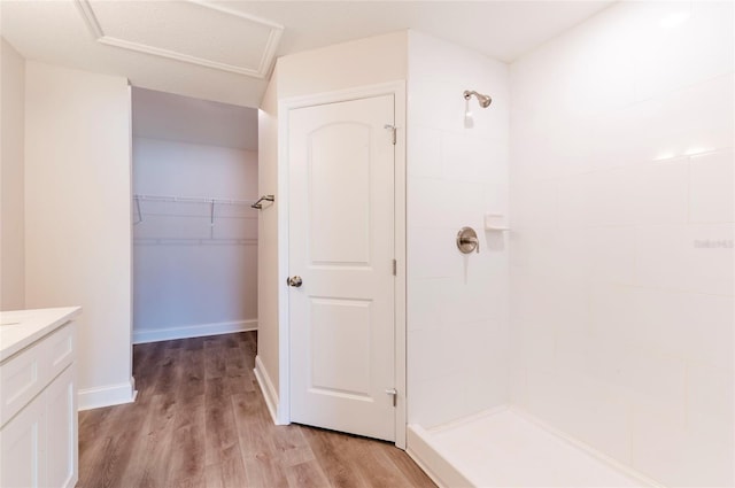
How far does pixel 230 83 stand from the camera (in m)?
2.30

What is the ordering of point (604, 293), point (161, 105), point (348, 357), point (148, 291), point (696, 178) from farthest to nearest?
point (148, 291), point (161, 105), point (348, 357), point (604, 293), point (696, 178)

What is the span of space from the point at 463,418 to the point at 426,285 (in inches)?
33.5

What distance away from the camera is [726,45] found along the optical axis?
120 cm

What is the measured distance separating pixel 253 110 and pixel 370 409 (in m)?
2.82

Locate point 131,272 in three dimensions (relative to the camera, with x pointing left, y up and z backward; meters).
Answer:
(1.72, -0.21, -2.33)

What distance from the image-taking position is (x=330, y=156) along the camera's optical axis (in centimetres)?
190

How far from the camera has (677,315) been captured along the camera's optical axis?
4.40 ft

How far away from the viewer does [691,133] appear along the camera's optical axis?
1.29 m

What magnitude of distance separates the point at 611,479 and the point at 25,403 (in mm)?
2313

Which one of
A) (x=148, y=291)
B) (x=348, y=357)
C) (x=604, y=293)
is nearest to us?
(x=604, y=293)

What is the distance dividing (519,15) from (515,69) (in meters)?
0.43

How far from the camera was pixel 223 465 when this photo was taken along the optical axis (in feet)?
5.36

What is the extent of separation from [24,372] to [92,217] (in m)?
1.56

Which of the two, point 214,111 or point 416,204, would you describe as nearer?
point 416,204

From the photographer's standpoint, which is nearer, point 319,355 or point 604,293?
point 604,293

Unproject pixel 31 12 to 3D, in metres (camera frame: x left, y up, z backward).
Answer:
(1.70, 1.17, -1.61)

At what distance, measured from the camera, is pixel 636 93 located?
1.47 m

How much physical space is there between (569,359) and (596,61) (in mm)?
1560

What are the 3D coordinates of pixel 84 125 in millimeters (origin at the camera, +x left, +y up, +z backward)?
(1942, 812, -2188)

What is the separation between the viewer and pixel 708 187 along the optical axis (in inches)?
49.1

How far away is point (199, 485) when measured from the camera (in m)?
1.50
